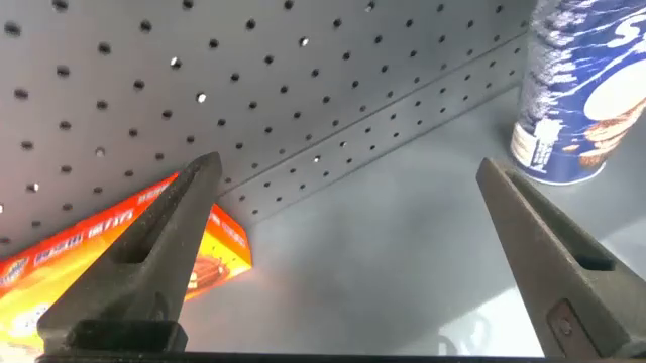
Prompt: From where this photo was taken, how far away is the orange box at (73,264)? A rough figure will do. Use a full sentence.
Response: The orange box at (73,264) appears at a camera distance of 21 cm.

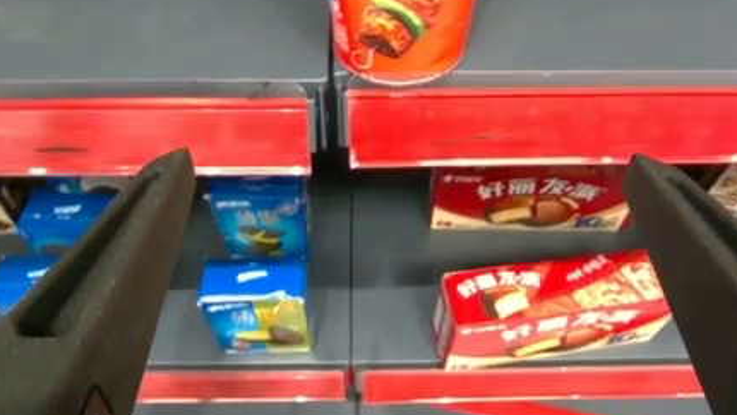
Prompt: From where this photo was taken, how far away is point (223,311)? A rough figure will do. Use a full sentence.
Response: Point (223,311) appears at a camera distance of 52 cm.

